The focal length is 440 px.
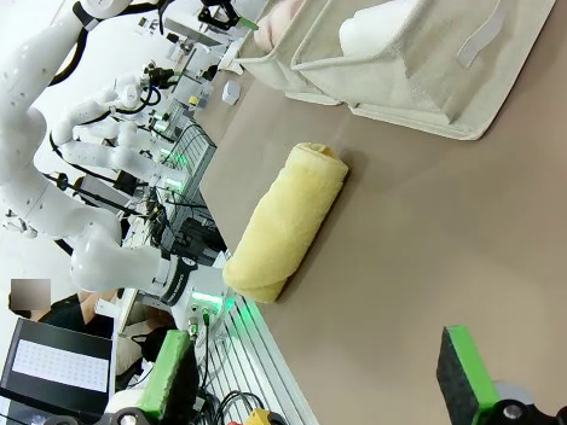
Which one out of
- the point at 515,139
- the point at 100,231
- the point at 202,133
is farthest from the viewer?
the point at 202,133

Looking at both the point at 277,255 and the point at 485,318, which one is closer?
the point at 485,318

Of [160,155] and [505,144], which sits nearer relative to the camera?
[505,144]

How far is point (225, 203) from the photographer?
0.946 m

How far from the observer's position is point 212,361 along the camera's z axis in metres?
1.020

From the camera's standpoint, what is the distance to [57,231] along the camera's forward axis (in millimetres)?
890

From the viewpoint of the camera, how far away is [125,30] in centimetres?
411.9

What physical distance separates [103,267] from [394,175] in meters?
0.704

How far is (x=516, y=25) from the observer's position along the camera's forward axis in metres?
0.366

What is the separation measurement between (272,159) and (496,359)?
59.8 cm

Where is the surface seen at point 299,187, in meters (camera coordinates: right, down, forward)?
(0.019, -0.031, 0.540)

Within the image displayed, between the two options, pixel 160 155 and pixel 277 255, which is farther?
pixel 160 155

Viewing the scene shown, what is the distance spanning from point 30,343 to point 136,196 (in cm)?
171.1

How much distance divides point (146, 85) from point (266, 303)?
1.656 meters

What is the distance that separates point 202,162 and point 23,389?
1.323 metres

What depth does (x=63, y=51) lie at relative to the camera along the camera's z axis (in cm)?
68.2

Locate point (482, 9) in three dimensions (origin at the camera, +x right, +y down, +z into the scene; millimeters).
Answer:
(176, -187, 339)

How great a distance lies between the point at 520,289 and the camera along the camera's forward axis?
0.955 ft

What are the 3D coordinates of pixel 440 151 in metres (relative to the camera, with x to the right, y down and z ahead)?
(0.161, -0.064, 0.431)

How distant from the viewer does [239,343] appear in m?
0.941

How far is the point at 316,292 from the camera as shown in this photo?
0.521 m

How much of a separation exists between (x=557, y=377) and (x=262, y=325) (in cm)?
70.6

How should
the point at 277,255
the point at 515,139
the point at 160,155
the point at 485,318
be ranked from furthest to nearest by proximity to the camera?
the point at 160,155, the point at 277,255, the point at 515,139, the point at 485,318
